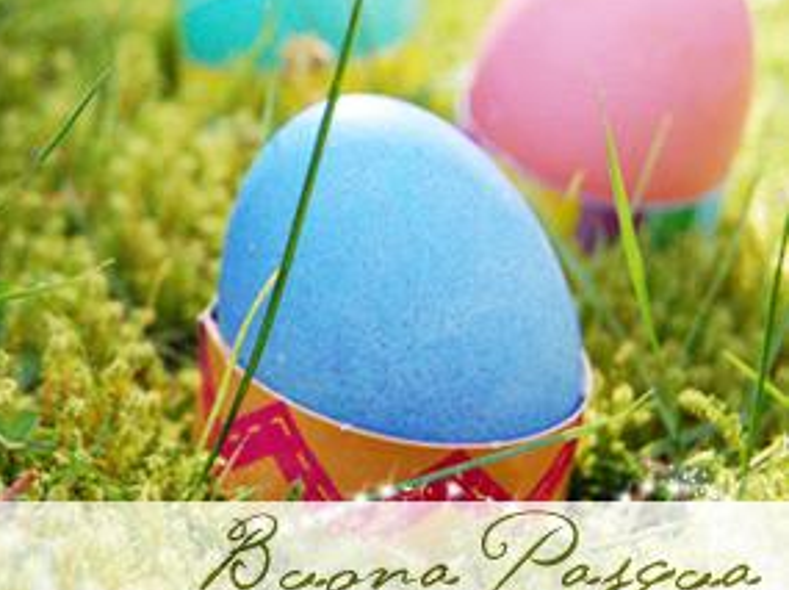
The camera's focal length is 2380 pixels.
Is the blue egg at (x=402, y=283) more than 3.5 cm wide, edge to edge?
1: No 2: Yes
Answer: 2
I need the length of the egg cup at (x=361, y=455).
1: 2.6 cm 2: 4.6 cm 3: 8.0 cm
Answer: 2
Estimate depth: the egg cup at (x=361, y=455).
1: 6.3 cm 2: 13.6 cm 3: 29.1 cm
Answer: 3
